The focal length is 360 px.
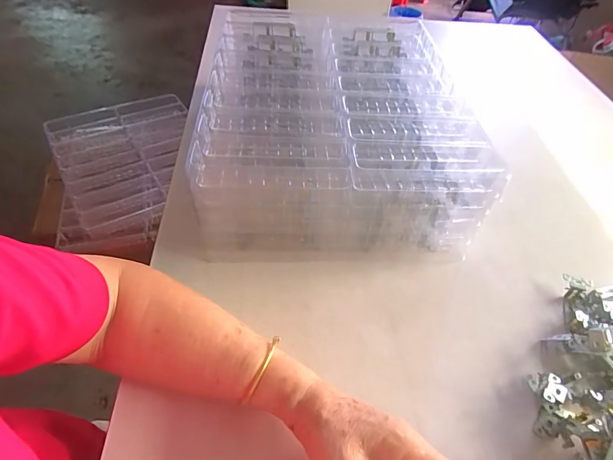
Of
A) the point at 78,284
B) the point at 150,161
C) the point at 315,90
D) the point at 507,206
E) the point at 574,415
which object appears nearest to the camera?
the point at 78,284

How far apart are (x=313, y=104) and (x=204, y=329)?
347 mm

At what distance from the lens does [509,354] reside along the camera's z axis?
0.39 meters

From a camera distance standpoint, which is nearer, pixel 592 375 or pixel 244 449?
pixel 244 449

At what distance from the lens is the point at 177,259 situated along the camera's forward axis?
1.495 ft

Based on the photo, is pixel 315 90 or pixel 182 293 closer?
pixel 182 293

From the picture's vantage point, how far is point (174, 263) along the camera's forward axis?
0.45m

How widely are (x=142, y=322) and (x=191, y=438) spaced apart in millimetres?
114

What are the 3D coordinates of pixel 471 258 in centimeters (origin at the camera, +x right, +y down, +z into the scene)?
(22.4, 3.9, 47.9)

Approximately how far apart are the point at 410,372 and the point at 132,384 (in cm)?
27.1

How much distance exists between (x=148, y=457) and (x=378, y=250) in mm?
336

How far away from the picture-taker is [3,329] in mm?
244

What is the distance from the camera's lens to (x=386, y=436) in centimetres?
24.9

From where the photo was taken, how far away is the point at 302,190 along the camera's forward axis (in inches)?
15.52

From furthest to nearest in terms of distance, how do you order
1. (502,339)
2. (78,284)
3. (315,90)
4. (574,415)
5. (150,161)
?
(150,161) → (315,90) → (502,339) → (574,415) → (78,284)

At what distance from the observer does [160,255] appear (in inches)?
17.98

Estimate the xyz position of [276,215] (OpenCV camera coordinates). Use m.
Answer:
(-0.033, -0.016, 0.415)

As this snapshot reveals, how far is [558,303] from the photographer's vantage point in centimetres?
44.0

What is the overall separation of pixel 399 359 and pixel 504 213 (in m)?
0.32

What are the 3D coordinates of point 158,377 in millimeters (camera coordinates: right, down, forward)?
(-130, 131, 323)

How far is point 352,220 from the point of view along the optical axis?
43.2 centimetres

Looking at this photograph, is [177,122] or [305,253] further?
[177,122]

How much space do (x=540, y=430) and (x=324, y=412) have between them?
238mm
